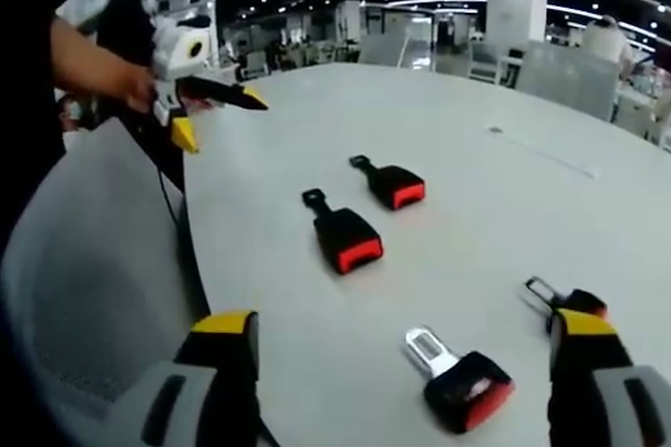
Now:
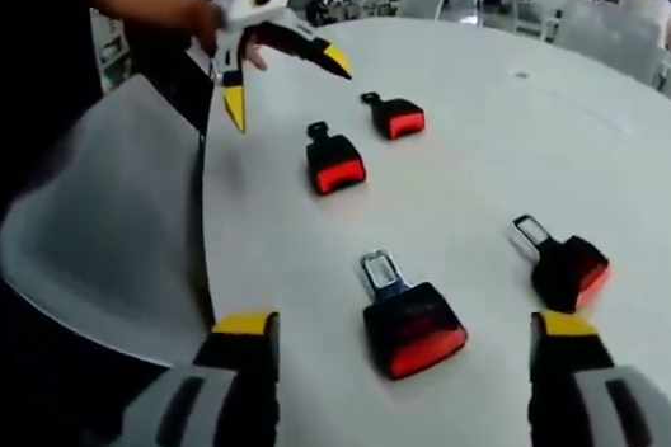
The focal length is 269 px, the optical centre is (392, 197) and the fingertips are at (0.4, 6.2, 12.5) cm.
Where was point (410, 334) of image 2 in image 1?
[472, 398]
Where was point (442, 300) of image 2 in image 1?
[493, 364]
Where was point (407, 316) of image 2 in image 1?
[466, 384]
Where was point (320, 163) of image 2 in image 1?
[337, 241]
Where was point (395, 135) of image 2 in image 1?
[399, 205]
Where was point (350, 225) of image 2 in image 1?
[378, 303]
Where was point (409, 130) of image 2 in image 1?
[411, 199]
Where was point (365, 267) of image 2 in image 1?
[410, 344]
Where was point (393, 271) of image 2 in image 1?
[438, 343]
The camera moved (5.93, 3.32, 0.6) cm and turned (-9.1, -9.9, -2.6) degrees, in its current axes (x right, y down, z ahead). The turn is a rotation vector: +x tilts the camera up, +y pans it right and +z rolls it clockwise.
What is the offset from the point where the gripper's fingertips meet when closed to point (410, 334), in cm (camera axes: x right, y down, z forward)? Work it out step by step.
In image 1: (472, 398)
Lens distortion: too large to triangulate
Depth by eye: about 12.5 cm
Right of the camera: about 0.9 cm
Down from the camera: about 7.0 cm
From the fingertips = (right, down, depth) - fingertips = (0.9, 7.0, 12.5) - (0.4, 6.2, 12.5) = (0.5, 0.8, 0.0) cm
Would closing now pinch that exact spot? yes
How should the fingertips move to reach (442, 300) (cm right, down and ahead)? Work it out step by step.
In image 1: (493, 364)
Lens distortion: too large to triangulate
Depth by eye: about 13.8 cm
Right of the camera: about 2.7 cm
Down from the camera: about 5.6 cm
From the fingertips = (right, down, depth) - fingertips = (2.7, 5.6, 13.8) - (0.4, 6.2, 12.5) = (2.3, -0.6, 1.3) cm
Would closing now pinch that exact spot? maybe
